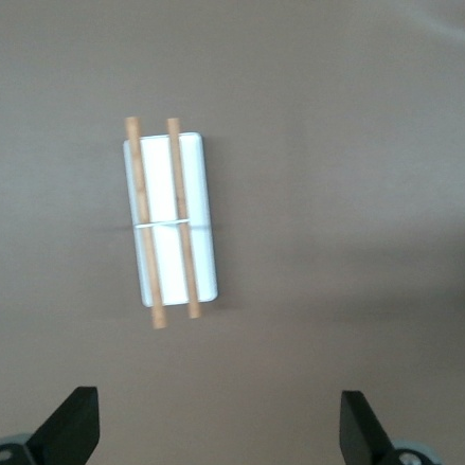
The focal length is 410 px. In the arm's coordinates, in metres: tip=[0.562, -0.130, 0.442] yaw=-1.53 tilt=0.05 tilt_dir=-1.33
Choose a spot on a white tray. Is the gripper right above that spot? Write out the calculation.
White tray: at (206, 212)
Where the gripper would land: (223, 278)
Gap right in the image: about -0.021 m
Gap up in the image: about 0.097 m
Image right, in the arm's axes = (cos(yaw), sin(yaw)) = (cos(-1.53), sin(-1.53)) = (0.041, -0.999)
Image up, in the arm's axes = (-sin(yaw), cos(yaw)) = (0.999, 0.041)
Move = gap right * image right + gap up * image up = -0.021 * (0.041, -0.999) + 0.097 * (0.999, 0.041) = (0.096, 0.025) m
Goal = tip + move = (0.562, -0.130) + (0.096, 0.025) = (0.658, -0.105) m
Distance to move = sqrt(0.096^2 + 0.025^2) = 0.099 m
Lined up (within 0.02 m)? 0.099 >= 0.02, so no
